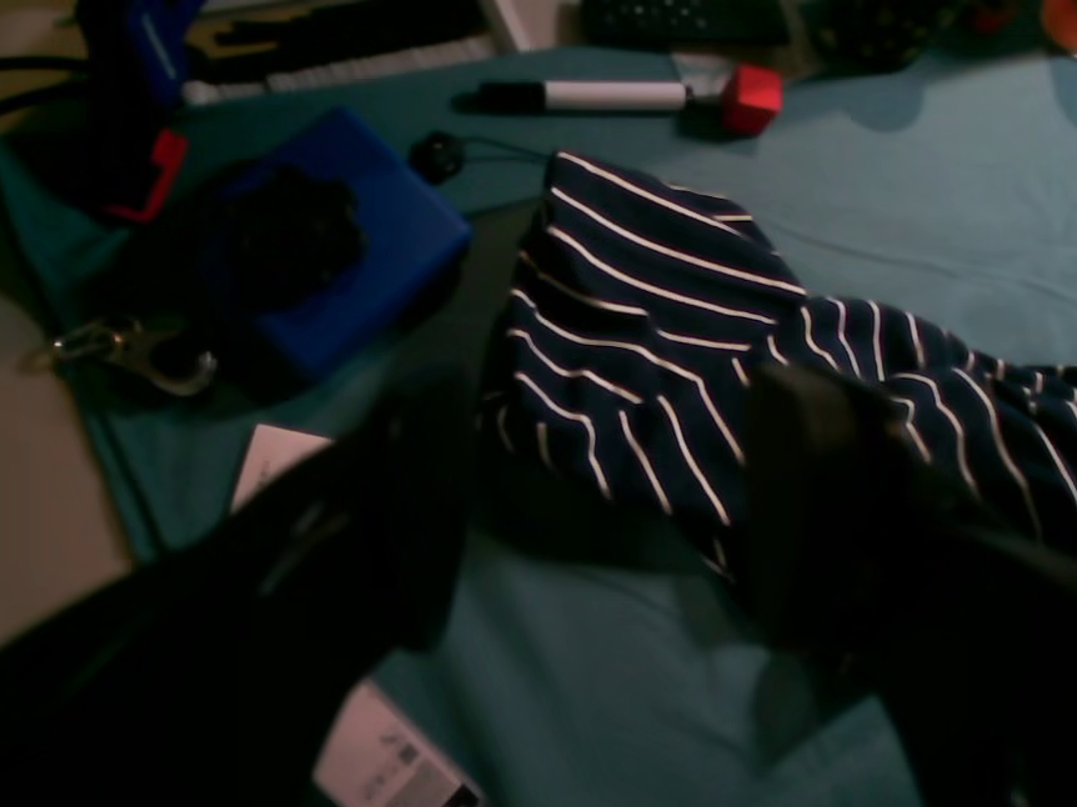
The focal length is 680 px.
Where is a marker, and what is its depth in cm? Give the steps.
Pixel: (502, 95)
Edge pixels: (476, 97), (690, 97)
Size in the image = 690 − 476 = 214 px
Real size ≈ 13.9 cm
Depth = focal length × real size ÷ size in the image = 680 × 13.9 ÷ 214 = 44.2 cm
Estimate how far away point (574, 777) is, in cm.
36.5
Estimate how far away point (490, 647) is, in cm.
36.7
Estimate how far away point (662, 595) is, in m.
0.396
